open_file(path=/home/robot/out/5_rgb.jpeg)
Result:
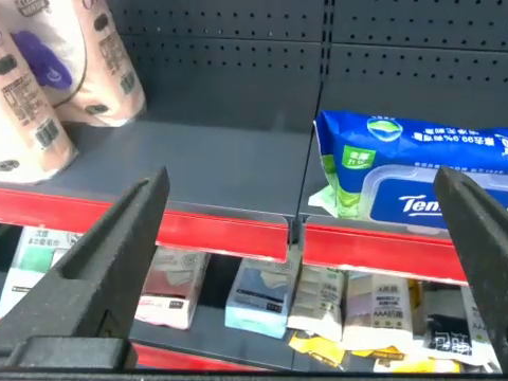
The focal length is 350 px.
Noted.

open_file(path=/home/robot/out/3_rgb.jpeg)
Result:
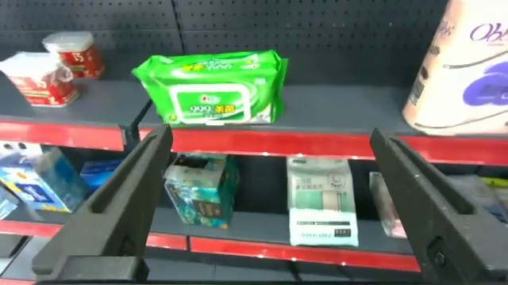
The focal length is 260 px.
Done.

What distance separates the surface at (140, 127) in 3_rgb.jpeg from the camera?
The depth at the surface at (140, 127) in 3_rgb.jpeg is 42.9 centimetres.
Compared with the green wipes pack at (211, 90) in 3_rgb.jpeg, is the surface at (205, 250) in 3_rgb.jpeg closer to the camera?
no
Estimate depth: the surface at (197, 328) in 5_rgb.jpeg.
The distance from the camera to the surface at (197, 328) in 5_rgb.jpeg is 71.4 centimetres.
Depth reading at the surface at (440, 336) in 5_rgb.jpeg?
The surface at (440, 336) in 5_rgb.jpeg lies at roughly 55.5 centimetres from the camera.
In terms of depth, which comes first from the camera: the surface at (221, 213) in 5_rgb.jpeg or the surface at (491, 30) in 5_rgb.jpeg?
Depth-wise, of the surface at (221, 213) in 5_rgb.jpeg and the surface at (491, 30) in 5_rgb.jpeg, the nearer is the surface at (221, 213) in 5_rgb.jpeg.
